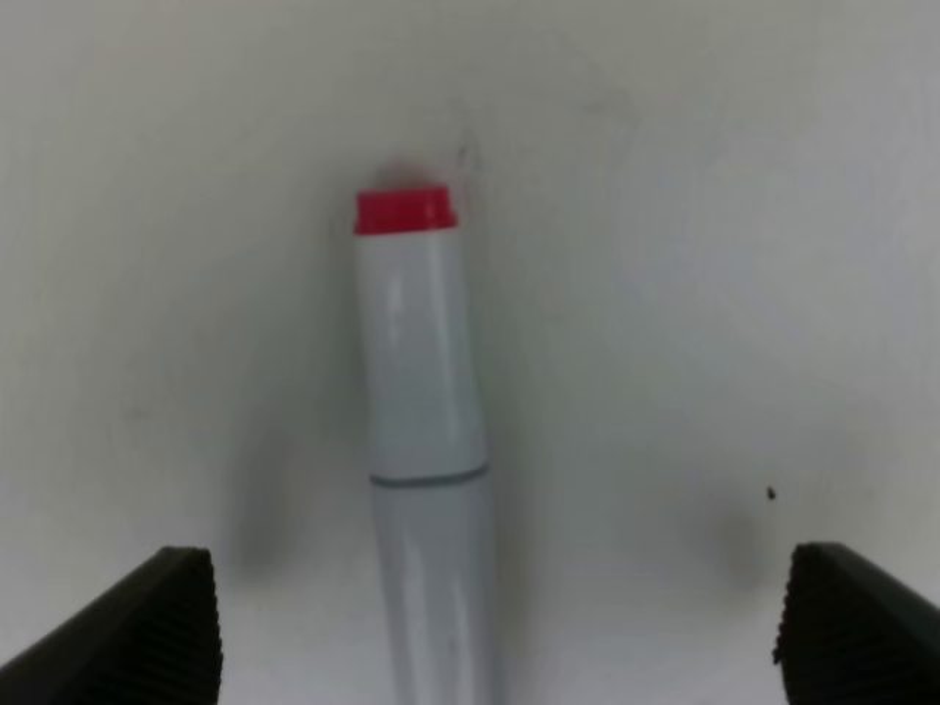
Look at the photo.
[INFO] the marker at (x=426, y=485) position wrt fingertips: left: 11 mm / up: 12 mm / forward: 4 mm
